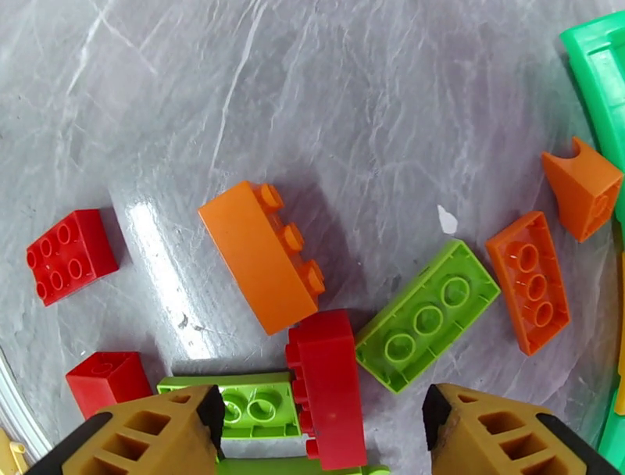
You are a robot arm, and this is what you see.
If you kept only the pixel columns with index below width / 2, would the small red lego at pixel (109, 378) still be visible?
Yes.

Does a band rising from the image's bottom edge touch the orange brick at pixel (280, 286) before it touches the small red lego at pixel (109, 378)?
No.

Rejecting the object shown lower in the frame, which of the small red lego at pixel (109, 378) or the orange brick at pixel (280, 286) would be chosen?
The orange brick.

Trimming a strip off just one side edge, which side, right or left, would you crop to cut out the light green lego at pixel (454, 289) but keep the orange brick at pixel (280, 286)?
Right.

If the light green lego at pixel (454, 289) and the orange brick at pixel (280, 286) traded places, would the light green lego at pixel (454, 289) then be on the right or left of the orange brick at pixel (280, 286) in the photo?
Left.

